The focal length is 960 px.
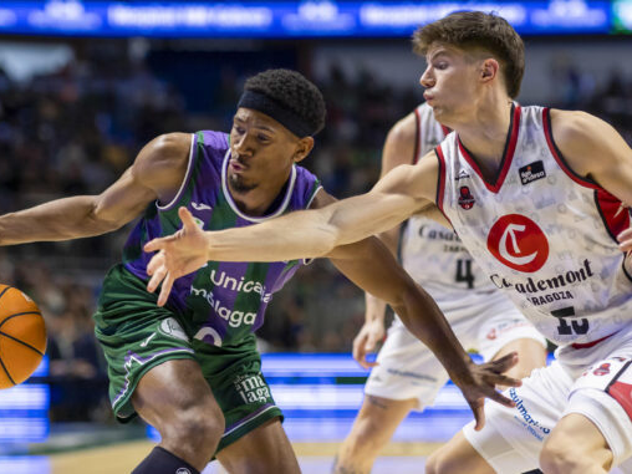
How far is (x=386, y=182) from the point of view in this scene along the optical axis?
362cm

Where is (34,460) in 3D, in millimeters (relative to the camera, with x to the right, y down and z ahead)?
(-2321, 1845, 7953)

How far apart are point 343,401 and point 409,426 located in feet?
2.59

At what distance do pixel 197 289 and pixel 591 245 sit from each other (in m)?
1.49

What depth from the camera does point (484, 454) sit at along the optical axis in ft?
11.8

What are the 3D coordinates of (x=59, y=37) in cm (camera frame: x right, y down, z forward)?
(-439, -340, 1651)

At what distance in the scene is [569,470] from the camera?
2.90m

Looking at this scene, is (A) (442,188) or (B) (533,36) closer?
(A) (442,188)

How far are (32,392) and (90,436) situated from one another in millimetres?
710

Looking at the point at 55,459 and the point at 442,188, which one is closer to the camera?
the point at 442,188

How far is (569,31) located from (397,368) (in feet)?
39.8

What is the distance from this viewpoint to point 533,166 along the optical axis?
337 cm

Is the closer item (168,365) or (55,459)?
(168,365)

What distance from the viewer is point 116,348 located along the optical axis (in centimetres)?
370

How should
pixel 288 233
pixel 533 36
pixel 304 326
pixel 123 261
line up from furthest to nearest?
pixel 533 36 → pixel 304 326 → pixel 123 261 → pixel 288 233

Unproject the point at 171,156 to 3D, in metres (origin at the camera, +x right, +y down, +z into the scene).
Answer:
(-0.55, -0.31, 3.66)

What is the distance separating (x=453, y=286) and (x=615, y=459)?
2185mm

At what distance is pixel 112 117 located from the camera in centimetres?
1742

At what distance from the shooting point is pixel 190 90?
2014 centimetres

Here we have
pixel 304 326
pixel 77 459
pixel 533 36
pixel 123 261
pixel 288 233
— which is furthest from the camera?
pixel 533 36

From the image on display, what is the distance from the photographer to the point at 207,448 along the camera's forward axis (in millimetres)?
3245

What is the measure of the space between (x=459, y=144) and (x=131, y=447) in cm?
628

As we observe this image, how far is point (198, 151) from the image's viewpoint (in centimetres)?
371
